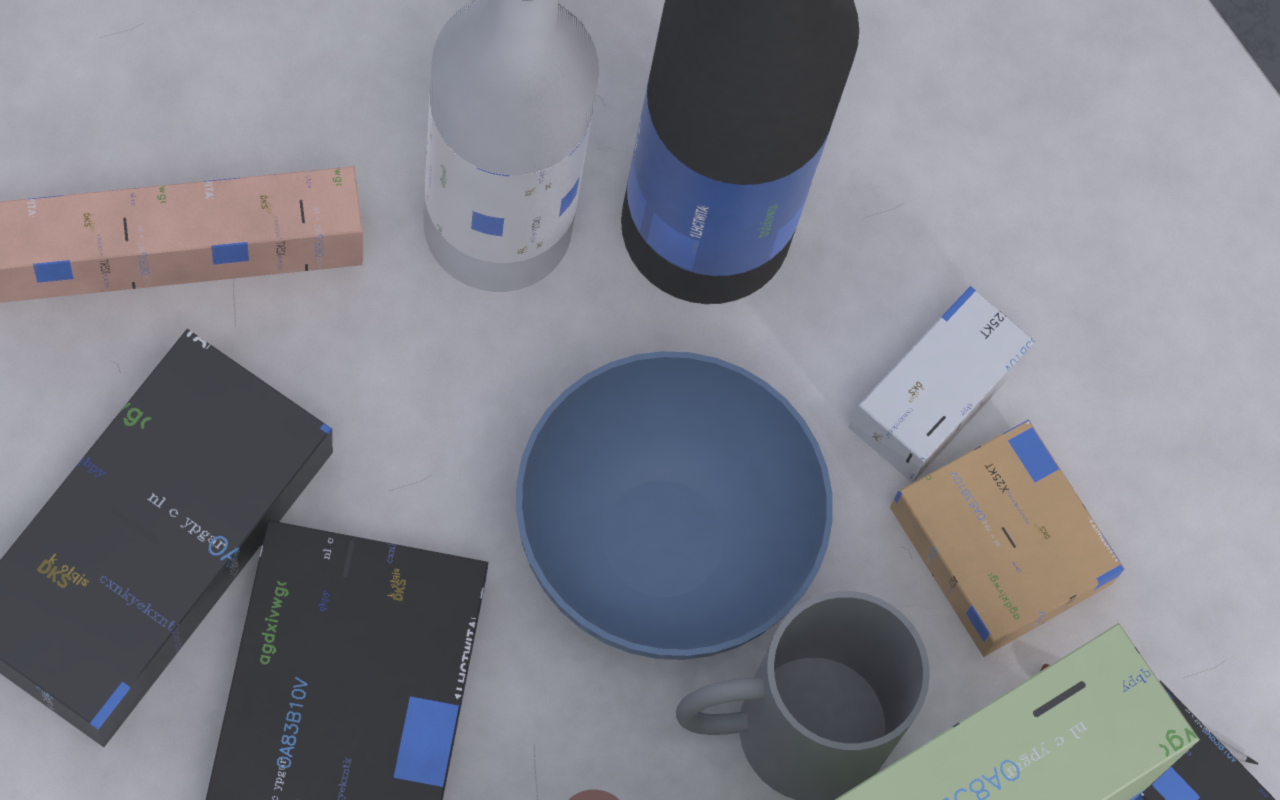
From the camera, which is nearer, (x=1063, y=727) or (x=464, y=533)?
(x=1063, y=727)

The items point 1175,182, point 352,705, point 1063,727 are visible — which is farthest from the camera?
point 1175,182

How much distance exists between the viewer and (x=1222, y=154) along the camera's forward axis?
1.679 metres

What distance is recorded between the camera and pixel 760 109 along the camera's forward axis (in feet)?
4.611

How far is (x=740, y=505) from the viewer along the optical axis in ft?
5.202

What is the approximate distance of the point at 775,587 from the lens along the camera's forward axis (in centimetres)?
155.2

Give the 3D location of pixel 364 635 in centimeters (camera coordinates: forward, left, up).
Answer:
(152.4, 13.1, -11.2)

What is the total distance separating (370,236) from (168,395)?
0.472 feet

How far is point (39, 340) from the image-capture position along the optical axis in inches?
62.62

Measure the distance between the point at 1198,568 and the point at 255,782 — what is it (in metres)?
0.479

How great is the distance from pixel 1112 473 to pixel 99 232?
517 millimetres

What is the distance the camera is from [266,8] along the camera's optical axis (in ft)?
5.446

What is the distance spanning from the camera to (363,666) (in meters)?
1.519

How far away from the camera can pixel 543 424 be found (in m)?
1.529

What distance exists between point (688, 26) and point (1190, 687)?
43.3 cm

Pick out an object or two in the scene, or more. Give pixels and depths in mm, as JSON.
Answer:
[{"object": "mug", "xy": [829, 689], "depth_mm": 1562}]

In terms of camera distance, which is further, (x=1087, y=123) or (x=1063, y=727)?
(x=1087, y=123)

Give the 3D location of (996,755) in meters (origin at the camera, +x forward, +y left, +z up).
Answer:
(1.256, -0.139, -0.139)
